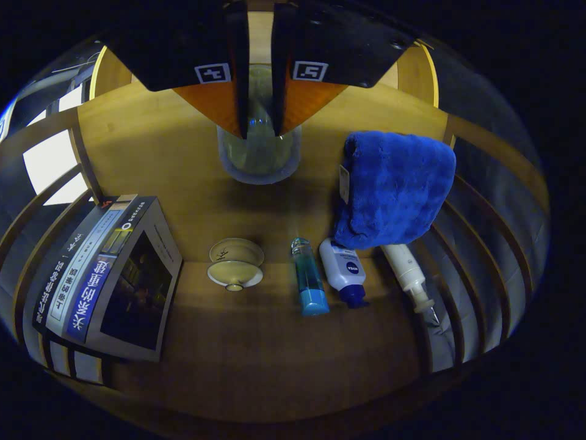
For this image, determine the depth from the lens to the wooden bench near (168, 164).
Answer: 189 mm
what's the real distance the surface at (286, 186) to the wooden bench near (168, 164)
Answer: 145 mm
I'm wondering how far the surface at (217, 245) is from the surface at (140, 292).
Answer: 137 mm
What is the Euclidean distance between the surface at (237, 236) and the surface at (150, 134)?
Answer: 203 mm
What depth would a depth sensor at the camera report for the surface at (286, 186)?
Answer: 239 mm
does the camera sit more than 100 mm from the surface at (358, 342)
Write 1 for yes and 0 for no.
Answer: 1
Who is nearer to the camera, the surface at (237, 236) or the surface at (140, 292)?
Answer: the surface at (140, 292)
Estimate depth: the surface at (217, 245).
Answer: 272 mm
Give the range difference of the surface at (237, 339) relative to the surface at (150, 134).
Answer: 64 mm
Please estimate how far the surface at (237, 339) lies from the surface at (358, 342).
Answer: 175 mm
